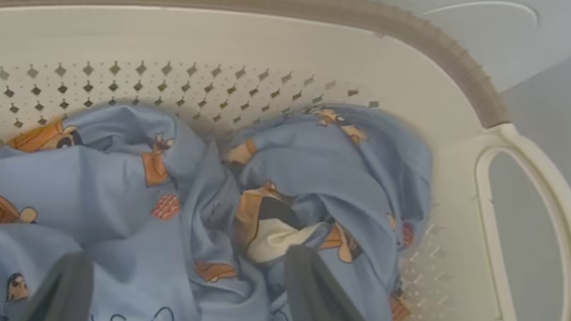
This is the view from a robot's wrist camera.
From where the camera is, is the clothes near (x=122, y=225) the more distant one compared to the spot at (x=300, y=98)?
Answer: no
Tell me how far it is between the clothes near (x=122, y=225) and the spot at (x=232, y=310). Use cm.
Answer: 6.3 cm
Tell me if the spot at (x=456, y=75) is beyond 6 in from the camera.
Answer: yes
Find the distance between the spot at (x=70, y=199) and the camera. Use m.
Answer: 0.229 m
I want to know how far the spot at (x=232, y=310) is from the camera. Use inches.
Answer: 8.8 in
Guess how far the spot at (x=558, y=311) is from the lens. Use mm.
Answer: 221 mm
